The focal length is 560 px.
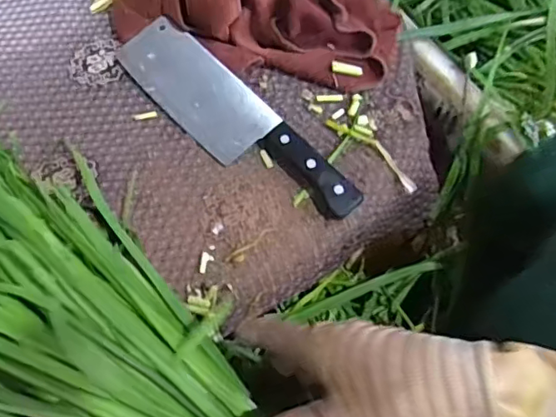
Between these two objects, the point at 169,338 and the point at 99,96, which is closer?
the point at 169,338

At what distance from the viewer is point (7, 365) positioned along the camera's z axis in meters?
0.311

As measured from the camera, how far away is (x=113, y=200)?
0.454m

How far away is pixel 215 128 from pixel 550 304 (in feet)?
0.944

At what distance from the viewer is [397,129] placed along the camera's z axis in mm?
500

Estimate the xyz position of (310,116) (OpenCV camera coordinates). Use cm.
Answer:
(2.6, -8.4, 50.2)

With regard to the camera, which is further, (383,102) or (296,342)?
(383,102)

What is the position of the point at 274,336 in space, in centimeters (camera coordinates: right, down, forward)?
(-0.5, 8.0, 36.3)

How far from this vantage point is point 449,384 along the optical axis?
0.305 metres

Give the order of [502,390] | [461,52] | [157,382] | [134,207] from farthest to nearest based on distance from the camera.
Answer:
[461,52]
[134,207]
[157,382]
[502,390]

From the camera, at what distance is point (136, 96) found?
19.74 inches

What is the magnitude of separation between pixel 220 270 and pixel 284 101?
6.75 inches

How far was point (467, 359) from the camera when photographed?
31.4 cm

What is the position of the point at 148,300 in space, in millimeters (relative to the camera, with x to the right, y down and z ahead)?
(-92, 63, 385)

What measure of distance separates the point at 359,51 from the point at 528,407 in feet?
1.065

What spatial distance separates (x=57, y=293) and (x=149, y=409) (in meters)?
0.087

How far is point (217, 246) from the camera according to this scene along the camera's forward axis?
0.445 metres

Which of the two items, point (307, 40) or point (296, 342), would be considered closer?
point (296, 342)

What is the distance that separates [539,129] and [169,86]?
0.323 m

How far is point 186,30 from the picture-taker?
516mm

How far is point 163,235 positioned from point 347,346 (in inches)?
7.20

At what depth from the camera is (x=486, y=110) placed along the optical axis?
0.521 meters

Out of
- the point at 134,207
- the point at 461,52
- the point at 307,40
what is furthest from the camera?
the point at 461,52
